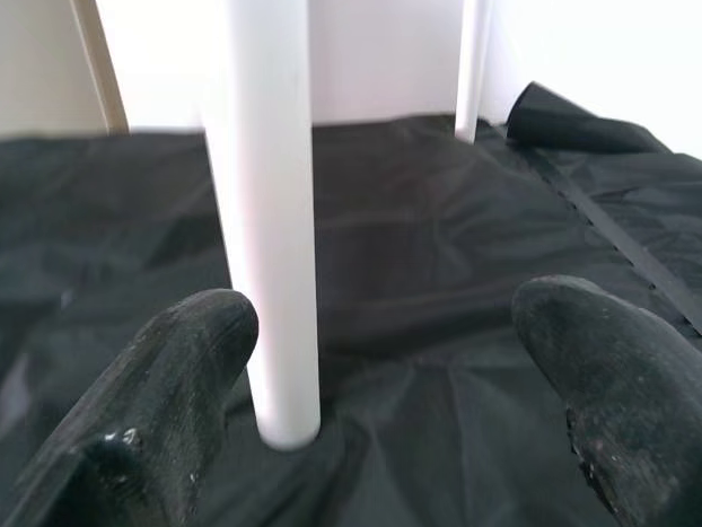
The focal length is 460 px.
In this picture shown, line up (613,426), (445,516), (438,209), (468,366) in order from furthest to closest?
(438,209), (468,366), (445,516), (613,426)

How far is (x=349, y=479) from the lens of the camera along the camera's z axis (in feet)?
0.491

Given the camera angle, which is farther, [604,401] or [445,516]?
[445,516]

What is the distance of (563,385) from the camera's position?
0.082 m

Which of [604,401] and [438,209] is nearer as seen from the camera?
[604,401]

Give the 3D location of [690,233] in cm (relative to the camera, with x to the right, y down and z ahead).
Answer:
(22.6, -2.0, 30.4)

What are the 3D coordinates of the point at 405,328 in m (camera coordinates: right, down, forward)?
(0.026, 0.030, 0.214)

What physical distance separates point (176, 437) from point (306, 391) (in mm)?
99

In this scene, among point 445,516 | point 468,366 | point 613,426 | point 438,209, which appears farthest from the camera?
point 438,209

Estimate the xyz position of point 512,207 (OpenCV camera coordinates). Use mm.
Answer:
(125, -44, 354)

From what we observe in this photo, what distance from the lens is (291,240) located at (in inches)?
5.60

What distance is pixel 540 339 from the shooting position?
9.0cm

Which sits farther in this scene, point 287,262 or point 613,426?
point 287,262

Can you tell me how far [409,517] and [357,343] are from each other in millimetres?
78

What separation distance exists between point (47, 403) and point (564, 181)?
398mm

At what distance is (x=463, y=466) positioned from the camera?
0.504 feet

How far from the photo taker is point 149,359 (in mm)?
68

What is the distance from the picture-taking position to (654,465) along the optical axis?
6.1cm

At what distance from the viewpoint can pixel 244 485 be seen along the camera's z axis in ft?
0.478

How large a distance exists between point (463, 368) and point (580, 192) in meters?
0.254

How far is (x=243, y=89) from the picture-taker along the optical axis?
0.399ft

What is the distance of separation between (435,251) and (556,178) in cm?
19.1

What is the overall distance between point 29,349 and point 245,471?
12.1 cm
